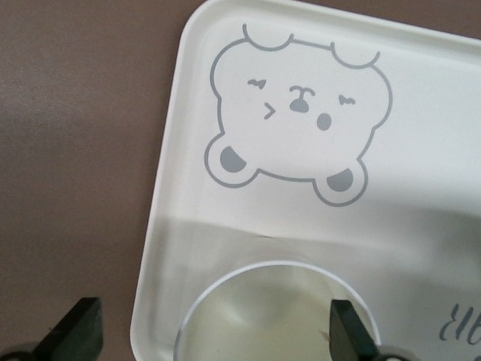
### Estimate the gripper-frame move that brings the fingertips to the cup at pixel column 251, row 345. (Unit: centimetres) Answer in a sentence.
The cup at pixel column 251, row 345 is 1.6 centimeters to the right, 3.3 centimeters down and 3.9 centimeters forward.

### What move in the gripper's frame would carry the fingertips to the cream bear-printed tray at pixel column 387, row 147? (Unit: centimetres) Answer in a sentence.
The hand-frame displacement from the fingertips to the cream bear-printed tray at pixel column 387, row 147 is 9.5 centimeters to the right, 7.2 centimeters up and 6.5 centimeters forward.

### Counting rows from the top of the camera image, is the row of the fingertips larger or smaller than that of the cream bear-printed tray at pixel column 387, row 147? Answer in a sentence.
The row number is larger for the fingertips.

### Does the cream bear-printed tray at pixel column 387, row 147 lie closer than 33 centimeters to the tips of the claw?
Yes

